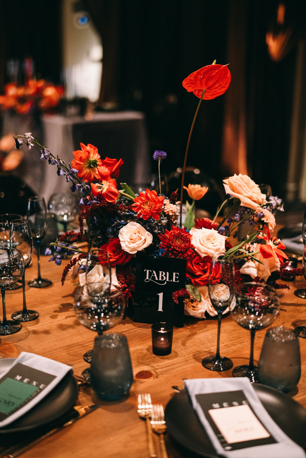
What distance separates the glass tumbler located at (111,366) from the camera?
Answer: ~107.7cm.
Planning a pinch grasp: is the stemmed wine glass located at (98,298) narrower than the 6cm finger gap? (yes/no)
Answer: No.
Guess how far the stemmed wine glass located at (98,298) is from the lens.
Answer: ~116.9cm.
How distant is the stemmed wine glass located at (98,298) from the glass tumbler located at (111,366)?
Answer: ~14.1cm.
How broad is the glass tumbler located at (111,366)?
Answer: ~6.8cm.
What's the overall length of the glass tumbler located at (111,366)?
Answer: ~10.9cm.
